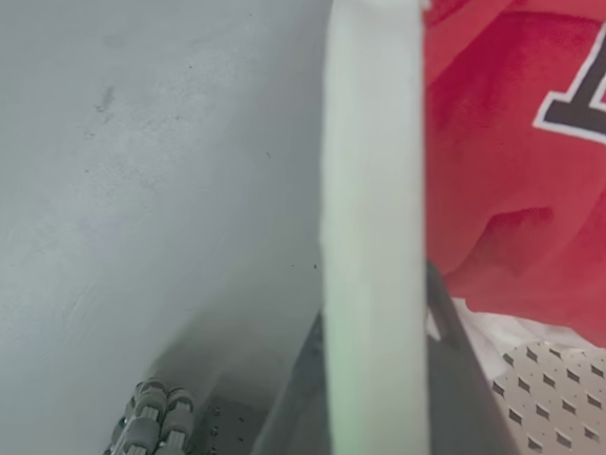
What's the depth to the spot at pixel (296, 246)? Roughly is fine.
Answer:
44 cm
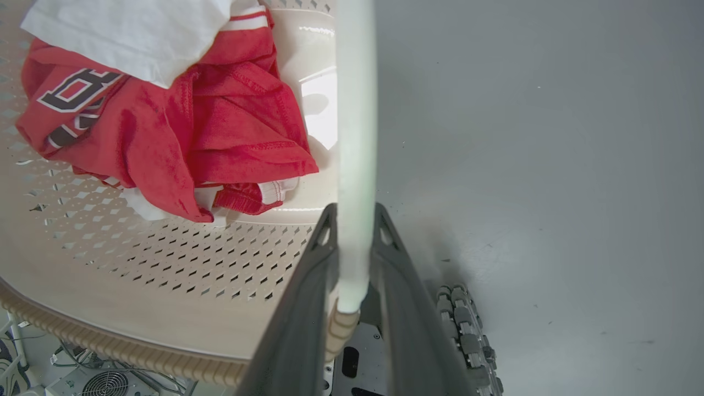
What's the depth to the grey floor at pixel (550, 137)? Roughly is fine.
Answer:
36 cm
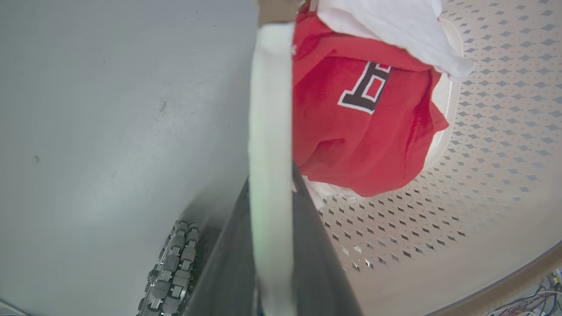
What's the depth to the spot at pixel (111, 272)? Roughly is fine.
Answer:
45 cm
